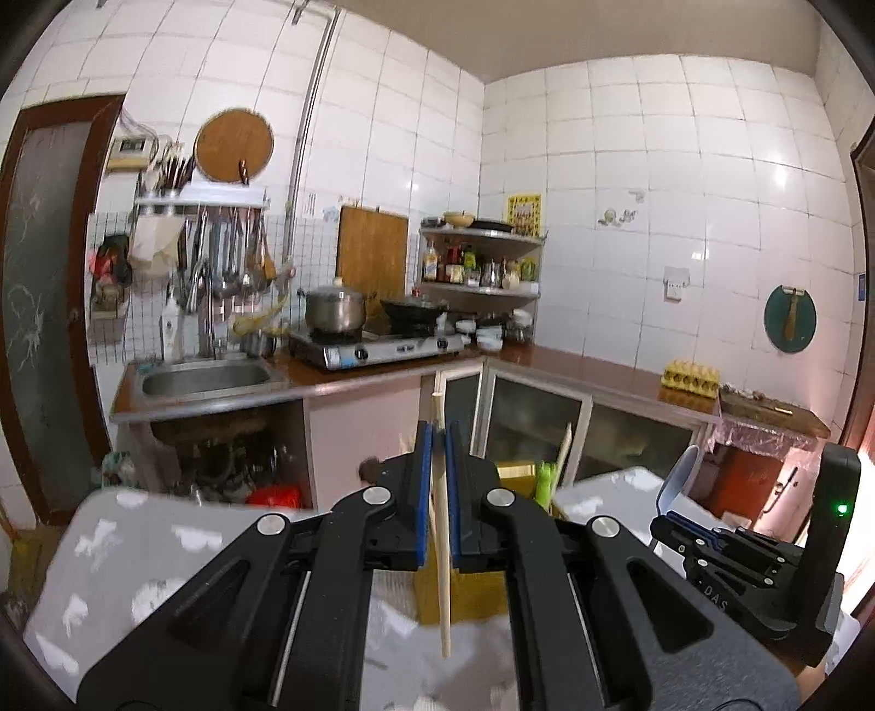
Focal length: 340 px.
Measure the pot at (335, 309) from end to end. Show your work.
Real size ~ 24.6 cm
Edge pixels: (305, 315), (366, 302)
Size in the image = sqrt((366 - 305)**2 + (315 - 302)**2) = 62 px
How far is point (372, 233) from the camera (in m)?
1.681
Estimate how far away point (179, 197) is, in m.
0.915
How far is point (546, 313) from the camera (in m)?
1.994
